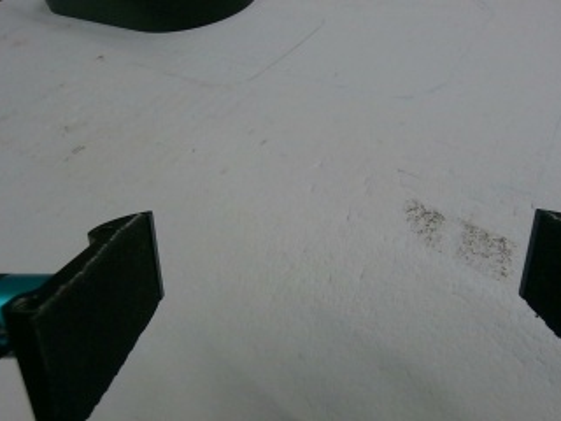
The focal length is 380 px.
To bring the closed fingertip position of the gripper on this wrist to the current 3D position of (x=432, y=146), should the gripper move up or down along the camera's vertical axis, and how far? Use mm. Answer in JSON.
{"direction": "up", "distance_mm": 45}

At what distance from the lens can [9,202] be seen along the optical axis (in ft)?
0.76

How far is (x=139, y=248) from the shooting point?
8.6cm

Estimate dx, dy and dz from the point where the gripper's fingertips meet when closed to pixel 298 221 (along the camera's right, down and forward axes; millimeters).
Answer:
(-5, -3, 77)

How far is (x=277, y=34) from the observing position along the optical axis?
1.113 feet

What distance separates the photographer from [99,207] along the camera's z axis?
0.710ft

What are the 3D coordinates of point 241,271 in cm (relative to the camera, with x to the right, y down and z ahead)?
(-1.8, 2.7, 17.4)

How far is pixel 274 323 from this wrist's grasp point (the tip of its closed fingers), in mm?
59

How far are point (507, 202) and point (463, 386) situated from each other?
94 millimetres

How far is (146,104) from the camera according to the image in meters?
0.29

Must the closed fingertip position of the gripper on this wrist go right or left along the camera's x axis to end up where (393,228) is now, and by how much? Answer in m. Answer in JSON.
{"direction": "right", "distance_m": 0.039}

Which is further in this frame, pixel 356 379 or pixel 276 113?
pixel 276 113

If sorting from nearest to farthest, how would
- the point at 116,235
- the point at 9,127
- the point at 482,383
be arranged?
the point at 116,235 → the point at 482,383 → the point at 9,127

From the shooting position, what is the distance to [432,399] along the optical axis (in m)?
0.13

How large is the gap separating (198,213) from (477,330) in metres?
0.14

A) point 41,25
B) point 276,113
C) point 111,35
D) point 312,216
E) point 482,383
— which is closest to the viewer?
point 482,383

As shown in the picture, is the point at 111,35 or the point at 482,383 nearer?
the point at 482,383

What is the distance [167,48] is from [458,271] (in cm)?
31.5

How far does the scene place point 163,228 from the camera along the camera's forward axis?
0.650 ft

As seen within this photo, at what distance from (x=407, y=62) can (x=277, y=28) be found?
0.13 m

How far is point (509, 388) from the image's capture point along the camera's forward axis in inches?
4.91

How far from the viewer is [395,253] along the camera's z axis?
168mm

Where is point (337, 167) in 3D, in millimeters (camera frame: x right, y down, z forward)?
(32, -24, 211)

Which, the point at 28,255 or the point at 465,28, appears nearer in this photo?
the point at 28,255

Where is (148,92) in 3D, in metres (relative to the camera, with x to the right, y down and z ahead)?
(-0.102, -0.092, 0.299)

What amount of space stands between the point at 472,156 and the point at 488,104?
5.4cm

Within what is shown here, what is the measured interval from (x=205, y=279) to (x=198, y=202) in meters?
0.05
